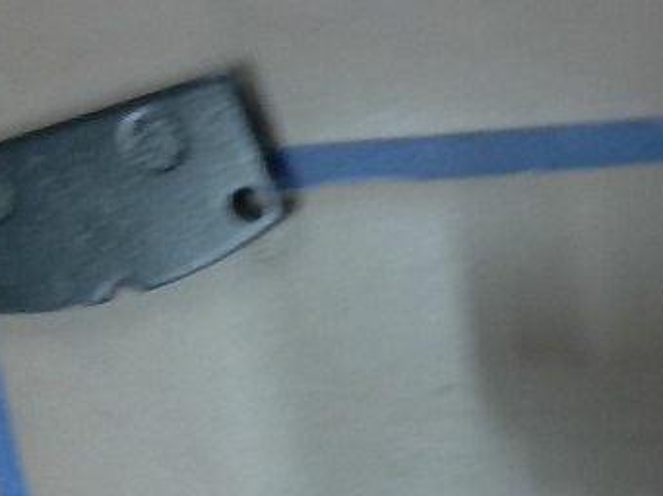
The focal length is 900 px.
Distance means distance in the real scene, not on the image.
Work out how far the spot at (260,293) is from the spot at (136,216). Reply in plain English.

The real-world distance between the spot at (260,293) and the spot at (136,216) is approximately 1.3 inches.

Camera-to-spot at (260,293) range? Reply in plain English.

The camera sees the spot at (260,293) at a depth of 8.7 inches.

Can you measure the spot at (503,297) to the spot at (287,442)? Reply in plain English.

The actual distance between the spot at (503,297) and the spot at (287,442) is close to 2.6 inches.

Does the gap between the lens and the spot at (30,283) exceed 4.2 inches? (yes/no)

yes

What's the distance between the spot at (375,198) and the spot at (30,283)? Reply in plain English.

Between the spot at (375,198) and the spot at (30,283), the distance is 3.3 inches.

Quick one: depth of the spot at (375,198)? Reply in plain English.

Relative to the camera, the spot at (375,198) sits at a depth of 8.3 inches.

